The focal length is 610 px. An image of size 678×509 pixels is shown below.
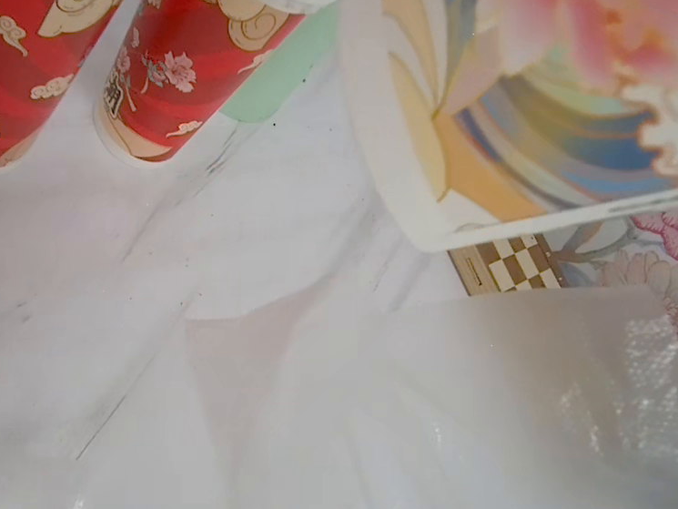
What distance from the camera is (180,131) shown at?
14.22 inches

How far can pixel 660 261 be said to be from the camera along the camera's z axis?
2.229ft

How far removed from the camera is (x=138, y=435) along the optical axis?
31.7cm

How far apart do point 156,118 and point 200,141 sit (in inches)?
3.49

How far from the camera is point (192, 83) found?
1.066 feet

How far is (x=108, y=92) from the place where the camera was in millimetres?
360

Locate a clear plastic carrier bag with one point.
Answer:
(502, 484)

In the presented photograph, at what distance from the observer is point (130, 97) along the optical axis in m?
0.345

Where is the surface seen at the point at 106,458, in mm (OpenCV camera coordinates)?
(-123, 100, 300)

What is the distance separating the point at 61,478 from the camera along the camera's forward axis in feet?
0.919

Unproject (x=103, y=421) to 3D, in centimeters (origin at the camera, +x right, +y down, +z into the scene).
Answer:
(-12.7, 8.4, 30.6)

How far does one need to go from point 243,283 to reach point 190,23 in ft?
0.553

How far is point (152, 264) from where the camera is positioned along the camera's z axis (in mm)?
368
